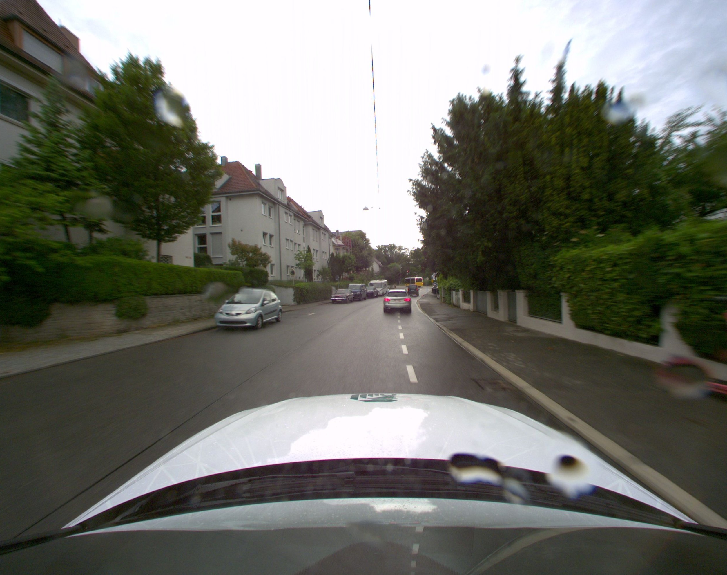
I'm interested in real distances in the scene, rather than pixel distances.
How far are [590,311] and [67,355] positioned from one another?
11743 millimetres

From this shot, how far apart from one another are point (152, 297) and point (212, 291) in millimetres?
3516

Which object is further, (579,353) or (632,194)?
(632,194)

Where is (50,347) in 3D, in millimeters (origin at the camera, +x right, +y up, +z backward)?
(-8122, -1539, -7518)

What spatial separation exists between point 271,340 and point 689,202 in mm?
12679

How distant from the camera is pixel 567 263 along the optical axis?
673cm

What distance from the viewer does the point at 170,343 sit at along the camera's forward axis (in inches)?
318

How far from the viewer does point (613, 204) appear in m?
6.77

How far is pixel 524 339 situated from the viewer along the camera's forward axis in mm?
7423

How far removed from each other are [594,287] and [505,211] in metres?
3.14

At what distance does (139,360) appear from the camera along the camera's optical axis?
627cm

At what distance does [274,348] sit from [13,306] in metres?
8.33

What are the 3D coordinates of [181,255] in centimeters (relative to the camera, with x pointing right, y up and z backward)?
(-1049, 181, -1651)

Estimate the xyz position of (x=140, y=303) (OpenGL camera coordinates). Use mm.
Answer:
(-7725, -558, -9957)

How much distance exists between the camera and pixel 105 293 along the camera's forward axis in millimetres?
9224

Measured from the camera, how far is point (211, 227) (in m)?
25.8

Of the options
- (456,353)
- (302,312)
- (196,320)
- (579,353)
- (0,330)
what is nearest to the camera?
(579,353)

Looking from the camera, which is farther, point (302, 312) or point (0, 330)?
point (302, 312)

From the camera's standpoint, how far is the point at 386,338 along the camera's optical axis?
8.69 metres

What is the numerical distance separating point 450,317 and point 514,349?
24.5 ft

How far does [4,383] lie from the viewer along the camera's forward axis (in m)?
4.76

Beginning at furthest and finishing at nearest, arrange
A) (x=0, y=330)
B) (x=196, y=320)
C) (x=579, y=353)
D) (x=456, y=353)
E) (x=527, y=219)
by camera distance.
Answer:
(x=196, y=320)
(x=0, y=330)
(x=527, y=219)
(x=456, y=353)
(x=579, y=353)
